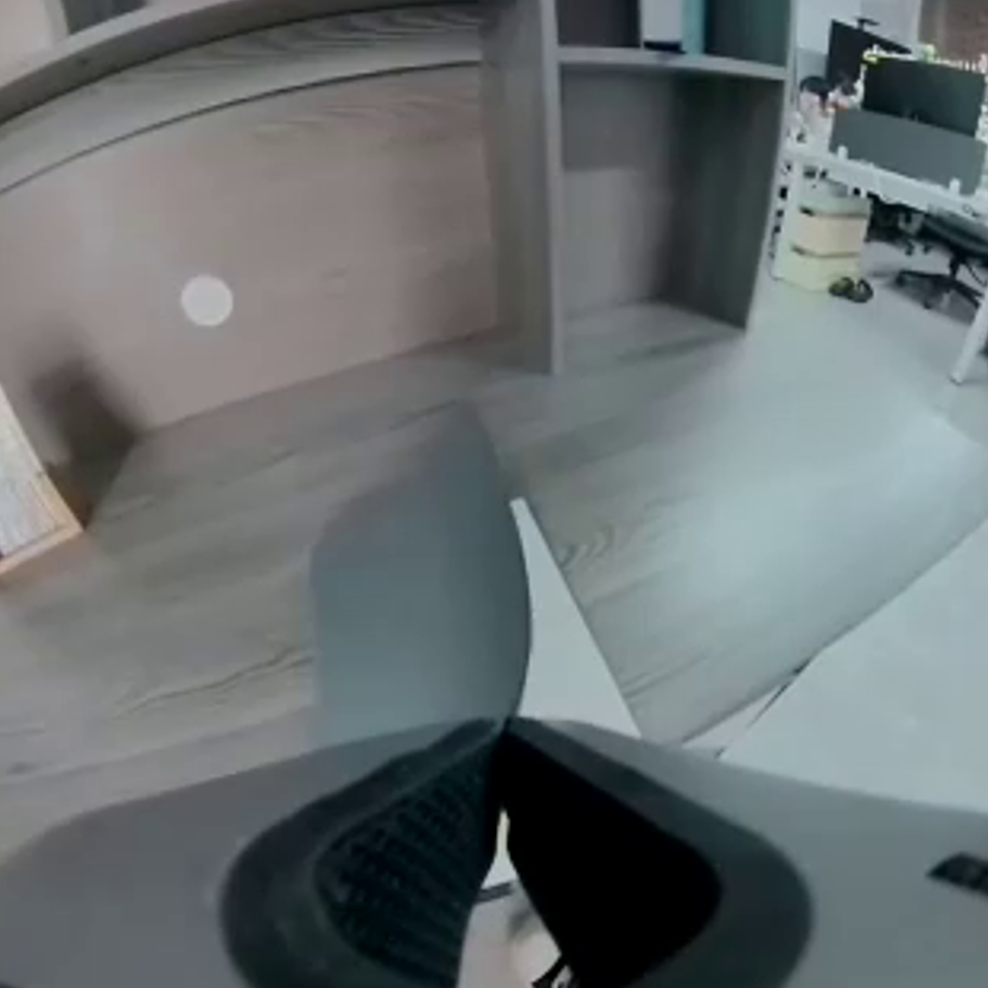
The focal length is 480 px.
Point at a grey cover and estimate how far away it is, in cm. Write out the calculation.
Location: (422, 591)
Edge pixels: (309, 585), (525, 562)
Apparent size = sqrt((525 - 309)^2 + (585 - 562)^2) = 217 px
Actual size: about 14.0 cm
Depth = focal length * actual size / apparent size = 480 * 14.0 / 217 = 31.0 cm
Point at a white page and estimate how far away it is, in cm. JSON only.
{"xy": [578, 654], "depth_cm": 24.6}
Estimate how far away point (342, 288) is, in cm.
45.2
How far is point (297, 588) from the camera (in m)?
0.30
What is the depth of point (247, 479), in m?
0.38
